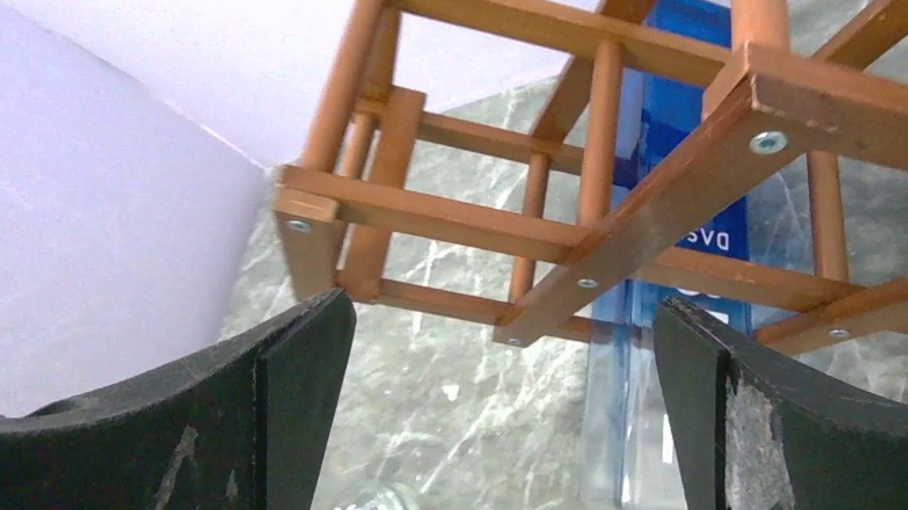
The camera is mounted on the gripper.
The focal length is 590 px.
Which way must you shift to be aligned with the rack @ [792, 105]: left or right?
right
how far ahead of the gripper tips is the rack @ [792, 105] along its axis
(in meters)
0.013
